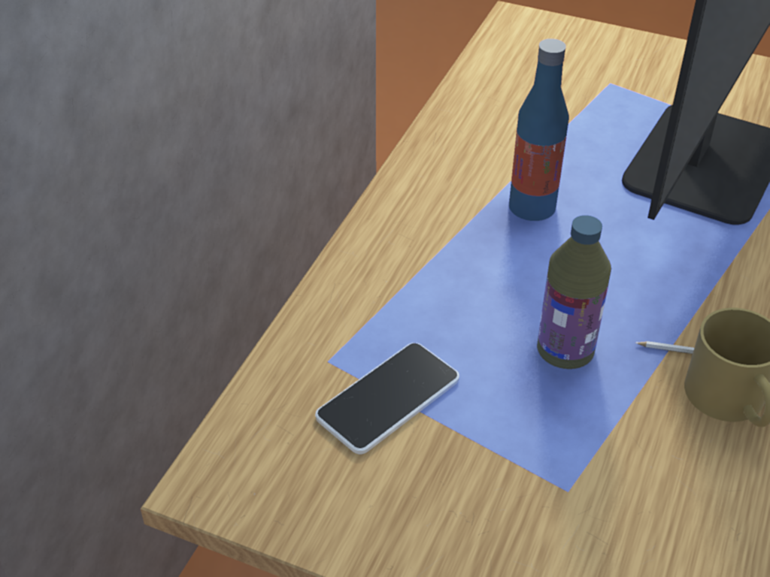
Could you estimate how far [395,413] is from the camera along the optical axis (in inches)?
43.90

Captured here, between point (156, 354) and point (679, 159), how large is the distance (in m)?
0.725

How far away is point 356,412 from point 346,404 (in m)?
0.016

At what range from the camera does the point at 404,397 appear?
1.131 metres

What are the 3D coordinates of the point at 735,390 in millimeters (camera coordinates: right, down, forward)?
(351, 102, 1088)

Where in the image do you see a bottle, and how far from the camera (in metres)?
[541, 138], 1.265 metres

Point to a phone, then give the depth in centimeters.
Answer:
(386,397), 113.0 centimeters

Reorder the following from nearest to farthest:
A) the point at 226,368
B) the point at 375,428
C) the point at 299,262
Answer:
the point at 375,428 < the point at 226,368 < the point at 299,262

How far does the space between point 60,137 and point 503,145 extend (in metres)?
0.602

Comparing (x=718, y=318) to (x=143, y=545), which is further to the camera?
(x=143, y=545)

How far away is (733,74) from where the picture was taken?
1.347 metres

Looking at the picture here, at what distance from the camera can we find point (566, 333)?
1135mm

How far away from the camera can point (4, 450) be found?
119.0cm

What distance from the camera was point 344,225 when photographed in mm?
1345

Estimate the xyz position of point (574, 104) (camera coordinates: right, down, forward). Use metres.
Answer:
(0.268, -0.262, 1.538)

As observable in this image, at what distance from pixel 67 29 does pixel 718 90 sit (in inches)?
29.12

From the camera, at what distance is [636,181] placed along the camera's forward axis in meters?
1.393

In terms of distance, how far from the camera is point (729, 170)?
1.410 meters

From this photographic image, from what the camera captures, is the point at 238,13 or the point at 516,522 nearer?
the point at 516,522
